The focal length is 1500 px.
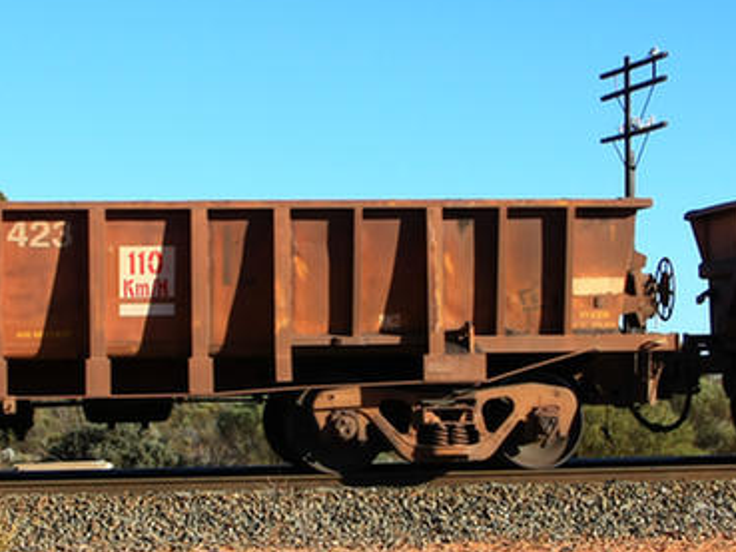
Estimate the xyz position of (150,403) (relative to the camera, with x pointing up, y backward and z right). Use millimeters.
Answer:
(-1247, -14468, -2122)

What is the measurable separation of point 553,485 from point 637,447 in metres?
8.13

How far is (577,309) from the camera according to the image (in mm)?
14399

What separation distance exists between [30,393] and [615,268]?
574cm

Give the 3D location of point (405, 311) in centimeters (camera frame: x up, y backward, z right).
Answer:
(-34, -1420, 35)

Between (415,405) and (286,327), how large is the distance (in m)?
1.42

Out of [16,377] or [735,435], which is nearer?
[16,377]

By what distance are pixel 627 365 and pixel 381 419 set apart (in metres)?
2.57

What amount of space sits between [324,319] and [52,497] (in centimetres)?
309

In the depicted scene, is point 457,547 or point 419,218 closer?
point 457,547

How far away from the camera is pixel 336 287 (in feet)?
46.4

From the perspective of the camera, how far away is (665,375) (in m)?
15.0

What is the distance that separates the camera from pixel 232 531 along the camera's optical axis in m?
12.1

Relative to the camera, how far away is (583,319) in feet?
47.4

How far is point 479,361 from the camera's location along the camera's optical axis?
1388 cm

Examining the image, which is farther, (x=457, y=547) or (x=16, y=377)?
(x=16, y=377)

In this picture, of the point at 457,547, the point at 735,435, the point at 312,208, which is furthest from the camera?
the point at 735,435

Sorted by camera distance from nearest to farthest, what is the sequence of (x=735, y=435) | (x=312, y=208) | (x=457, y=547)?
(x=457, y=547), (x=312, y=208), (x=735, y=435)

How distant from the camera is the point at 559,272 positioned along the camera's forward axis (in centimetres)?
1441

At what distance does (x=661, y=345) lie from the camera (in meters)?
14.5

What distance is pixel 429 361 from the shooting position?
13757 mm

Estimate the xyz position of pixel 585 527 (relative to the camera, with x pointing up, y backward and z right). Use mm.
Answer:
(-2083, -12446, 1792)

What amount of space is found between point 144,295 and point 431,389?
9.29ft
